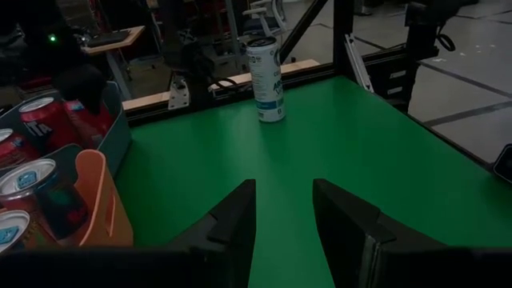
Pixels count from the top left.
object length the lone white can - 15.7 centimetres
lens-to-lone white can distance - 47.6 centimetres
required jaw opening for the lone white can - 5.4 centimetres
